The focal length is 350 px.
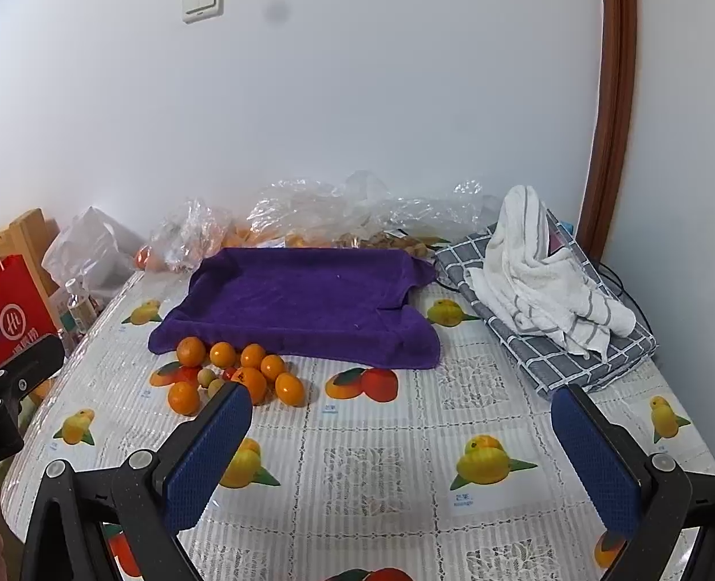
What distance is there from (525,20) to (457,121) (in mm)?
249

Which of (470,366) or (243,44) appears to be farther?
(243,44)

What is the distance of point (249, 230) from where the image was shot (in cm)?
63.0

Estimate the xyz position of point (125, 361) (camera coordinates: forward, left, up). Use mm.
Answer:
(433, 347, -104)

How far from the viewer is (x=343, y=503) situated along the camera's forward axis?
0.277 meters

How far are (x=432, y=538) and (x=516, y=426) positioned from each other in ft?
0.503

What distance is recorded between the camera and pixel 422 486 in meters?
0.286

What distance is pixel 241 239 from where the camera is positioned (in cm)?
63.0

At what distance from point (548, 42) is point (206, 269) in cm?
73.1

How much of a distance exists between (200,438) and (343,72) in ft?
2.050

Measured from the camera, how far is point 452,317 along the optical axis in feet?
1.594

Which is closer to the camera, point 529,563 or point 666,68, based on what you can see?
point 529,563

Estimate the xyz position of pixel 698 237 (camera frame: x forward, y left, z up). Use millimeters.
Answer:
(334, -499, 78)

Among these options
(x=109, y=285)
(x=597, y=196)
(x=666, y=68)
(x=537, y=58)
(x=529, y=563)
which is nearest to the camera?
(x=529, y=563)

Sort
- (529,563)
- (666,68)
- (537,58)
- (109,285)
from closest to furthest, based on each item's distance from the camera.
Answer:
(529,563) < (666,68) < (537,58) < (109,285)

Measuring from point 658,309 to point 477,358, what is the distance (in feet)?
1.203

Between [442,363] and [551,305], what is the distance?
0.509 feet

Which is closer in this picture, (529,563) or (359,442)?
(529,563)

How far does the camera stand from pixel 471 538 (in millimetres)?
235

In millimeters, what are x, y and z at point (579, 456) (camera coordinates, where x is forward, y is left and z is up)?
(78, -62, -49)

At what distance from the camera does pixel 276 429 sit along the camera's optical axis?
350 millimetres

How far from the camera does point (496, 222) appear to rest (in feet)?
1.896

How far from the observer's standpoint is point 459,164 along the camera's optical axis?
0.618 m
